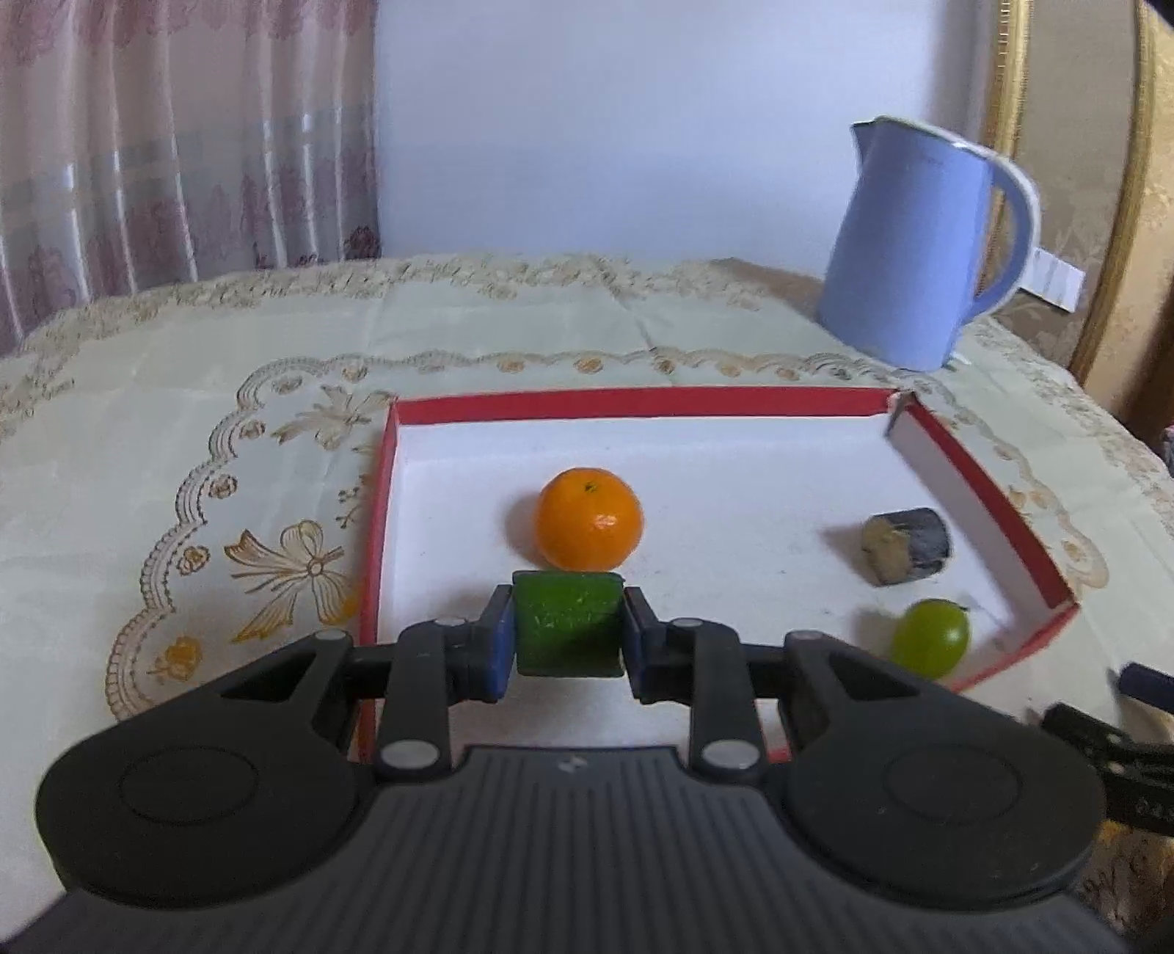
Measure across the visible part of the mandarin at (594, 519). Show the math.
Physical size ≈ 4.4 cm
Endpoints: (532, 519), (643, 519)
Size in the image = 643 − 532 = 111 px
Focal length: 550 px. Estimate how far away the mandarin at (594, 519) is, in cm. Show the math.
Depth = focal length × physical size ÷ size in the image = 550 × 4.4 ÷ 111 = 21.8 cm
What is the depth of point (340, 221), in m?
1.092
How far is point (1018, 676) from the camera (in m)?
0.183
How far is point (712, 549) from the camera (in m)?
0.240
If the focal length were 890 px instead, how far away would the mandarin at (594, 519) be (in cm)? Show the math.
Depth = focal length × physical size ÷ size in the image = 890 × 4.4 ÷ 111 = 35.3 cm
